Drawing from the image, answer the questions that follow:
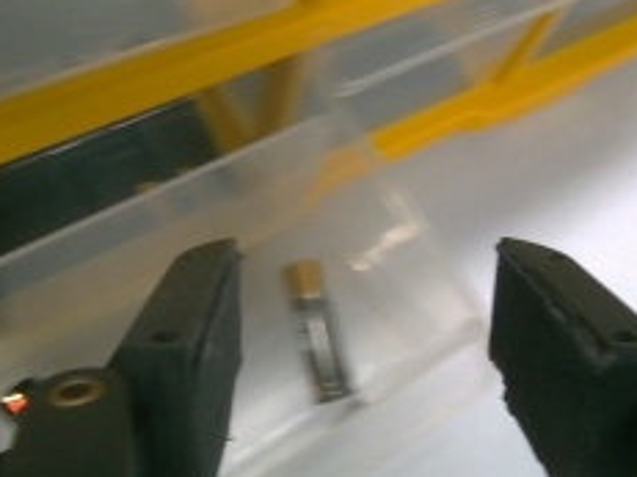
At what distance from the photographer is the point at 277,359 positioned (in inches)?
8.95

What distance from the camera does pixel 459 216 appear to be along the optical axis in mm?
270

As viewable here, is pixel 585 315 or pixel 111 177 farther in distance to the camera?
pixel 111 177

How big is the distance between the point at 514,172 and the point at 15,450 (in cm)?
26.4

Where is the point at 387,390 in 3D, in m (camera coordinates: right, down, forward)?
(0.027, 0.059, 0.232)

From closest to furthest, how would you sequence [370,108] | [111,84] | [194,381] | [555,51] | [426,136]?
[194,381] < [111,84] < [370,108] < [426,136] < [555,51]

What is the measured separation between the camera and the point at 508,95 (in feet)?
0.897

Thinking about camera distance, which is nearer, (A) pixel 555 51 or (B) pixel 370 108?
(B) pixel 370 108

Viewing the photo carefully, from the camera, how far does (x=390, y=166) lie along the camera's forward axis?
27.1 centimetres

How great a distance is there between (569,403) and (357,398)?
0.508 feet

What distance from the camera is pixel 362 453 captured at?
0.726 ft

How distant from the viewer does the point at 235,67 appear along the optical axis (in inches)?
5.63

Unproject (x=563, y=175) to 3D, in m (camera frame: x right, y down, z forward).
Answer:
(0.119, -0.031, 0.292)

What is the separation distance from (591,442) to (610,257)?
0.755 feet

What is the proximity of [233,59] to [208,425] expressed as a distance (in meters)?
0.091

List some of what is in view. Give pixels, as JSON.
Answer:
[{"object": "battery", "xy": [318, 335]}]

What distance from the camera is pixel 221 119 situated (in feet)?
0.785

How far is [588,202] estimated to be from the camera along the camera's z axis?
28.9 centimetres
